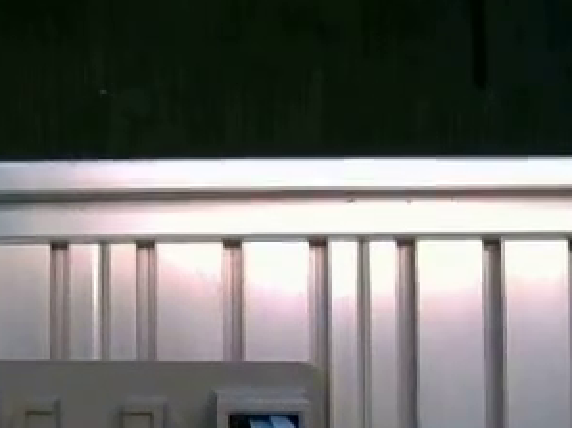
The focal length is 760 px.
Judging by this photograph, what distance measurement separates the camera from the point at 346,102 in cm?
118.5

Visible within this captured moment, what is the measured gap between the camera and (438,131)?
1194 millimetres

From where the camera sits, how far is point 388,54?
3.954ft

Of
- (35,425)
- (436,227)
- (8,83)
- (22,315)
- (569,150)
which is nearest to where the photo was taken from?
(35,425)

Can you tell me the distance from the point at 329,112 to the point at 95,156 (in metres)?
0.357

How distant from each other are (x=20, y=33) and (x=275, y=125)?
1.342 ft

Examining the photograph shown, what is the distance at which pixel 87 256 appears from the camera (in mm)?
343

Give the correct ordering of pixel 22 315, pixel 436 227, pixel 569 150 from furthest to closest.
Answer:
pixel 569 150
pixel 436 227
pixel 22 315

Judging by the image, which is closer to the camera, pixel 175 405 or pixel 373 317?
pixel 175 405

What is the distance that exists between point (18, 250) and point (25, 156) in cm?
83.7

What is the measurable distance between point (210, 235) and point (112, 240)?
45 millimetres

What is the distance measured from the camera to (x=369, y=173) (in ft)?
1.175

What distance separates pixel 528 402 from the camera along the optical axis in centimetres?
35.0

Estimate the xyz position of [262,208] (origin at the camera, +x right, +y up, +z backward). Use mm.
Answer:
(-12, 2, -353)

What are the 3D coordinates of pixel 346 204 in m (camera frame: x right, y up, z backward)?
(0.027, 0.004, -0.357)

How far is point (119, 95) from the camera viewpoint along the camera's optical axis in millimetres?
1153

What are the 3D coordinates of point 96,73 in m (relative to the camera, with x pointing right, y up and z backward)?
(-0.285, 0.209, -1.155)

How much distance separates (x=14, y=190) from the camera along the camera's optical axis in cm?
34.3

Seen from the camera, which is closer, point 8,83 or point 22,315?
point 22,315

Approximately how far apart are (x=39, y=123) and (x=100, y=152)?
0.333ft

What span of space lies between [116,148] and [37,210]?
31.99 inches

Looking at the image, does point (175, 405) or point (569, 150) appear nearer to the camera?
point (175, 405)

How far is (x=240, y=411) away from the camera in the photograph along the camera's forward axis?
29.9 cm
